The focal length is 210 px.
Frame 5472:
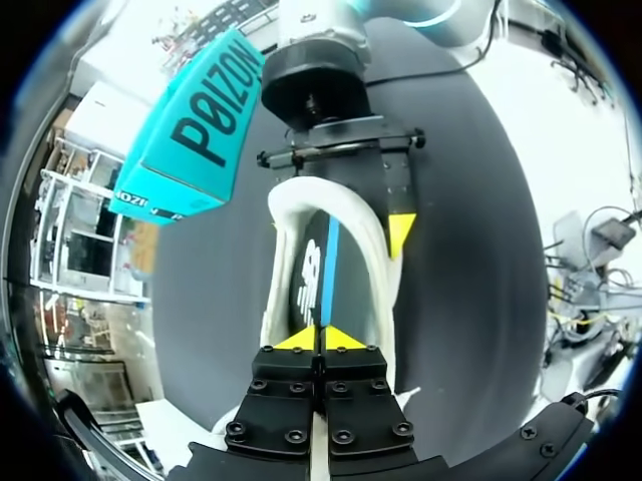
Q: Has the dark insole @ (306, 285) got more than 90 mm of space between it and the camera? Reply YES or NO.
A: YES
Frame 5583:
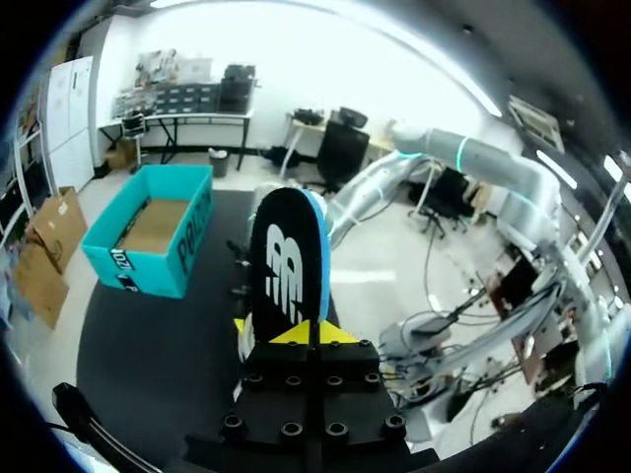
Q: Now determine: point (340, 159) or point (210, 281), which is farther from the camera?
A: point (340, 159)
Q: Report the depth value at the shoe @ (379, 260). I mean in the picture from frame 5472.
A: approx. 135 mm
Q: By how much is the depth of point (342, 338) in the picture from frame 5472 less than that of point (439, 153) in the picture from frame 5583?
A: 335 mm
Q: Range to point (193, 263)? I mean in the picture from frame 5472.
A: approx. 318 mm
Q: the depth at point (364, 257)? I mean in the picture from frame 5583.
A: approx. 1902 mm
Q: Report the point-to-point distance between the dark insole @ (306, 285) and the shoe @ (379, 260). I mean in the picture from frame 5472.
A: approx. 54 mm
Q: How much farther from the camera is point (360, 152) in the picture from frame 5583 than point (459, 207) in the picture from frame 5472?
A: 1633 mm
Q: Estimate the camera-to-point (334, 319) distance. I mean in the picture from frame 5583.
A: approx. 515 mm
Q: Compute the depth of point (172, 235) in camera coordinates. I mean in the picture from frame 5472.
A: approx. 375 mm
